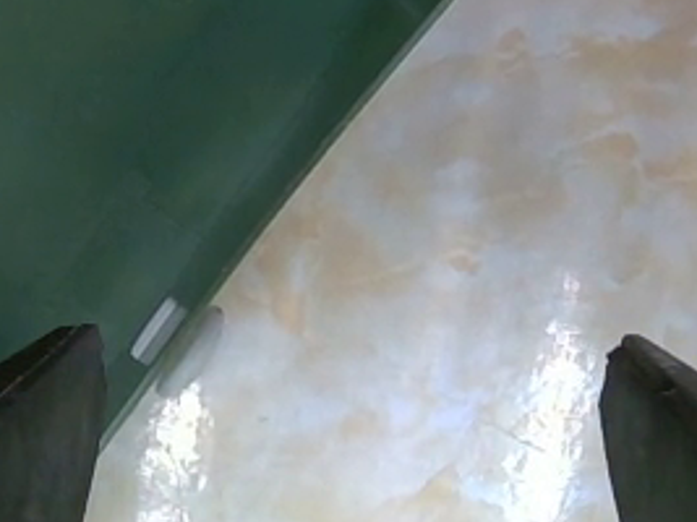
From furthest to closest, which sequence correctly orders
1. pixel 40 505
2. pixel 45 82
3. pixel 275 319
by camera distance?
1. pixel 275 319
2. pixel 45 82
3. pixel 40 505

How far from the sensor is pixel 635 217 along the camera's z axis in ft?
0.827

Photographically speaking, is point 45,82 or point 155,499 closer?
point 45,82

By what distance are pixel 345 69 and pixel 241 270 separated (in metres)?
0.053

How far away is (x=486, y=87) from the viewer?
0.787 ft

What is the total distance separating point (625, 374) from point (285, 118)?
0.396 feet

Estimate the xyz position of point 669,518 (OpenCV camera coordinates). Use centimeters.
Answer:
(3.6, 2.9, 11.7)

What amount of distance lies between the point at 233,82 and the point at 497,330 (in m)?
0.089

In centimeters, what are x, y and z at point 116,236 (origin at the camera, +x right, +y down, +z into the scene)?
(-5.4, -0.6, 23.6)

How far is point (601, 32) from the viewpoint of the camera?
0.788 feet

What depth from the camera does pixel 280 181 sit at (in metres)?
0.206

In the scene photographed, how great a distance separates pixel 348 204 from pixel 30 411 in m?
0.133

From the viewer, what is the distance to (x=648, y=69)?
243 mm

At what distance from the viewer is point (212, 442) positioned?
0.253m

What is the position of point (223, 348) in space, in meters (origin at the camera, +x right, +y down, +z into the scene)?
(-0.030, 0.021, 0.247)

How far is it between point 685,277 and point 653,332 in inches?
0.63

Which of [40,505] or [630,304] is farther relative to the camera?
[630,304]

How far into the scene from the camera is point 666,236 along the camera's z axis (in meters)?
0.254

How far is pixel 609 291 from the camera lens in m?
0.256

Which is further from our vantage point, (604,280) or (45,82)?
(604,280)

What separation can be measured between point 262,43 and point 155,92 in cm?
2.7

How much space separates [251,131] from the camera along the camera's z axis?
234 mm

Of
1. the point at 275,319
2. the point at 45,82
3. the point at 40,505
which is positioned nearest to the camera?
the point at 40,505
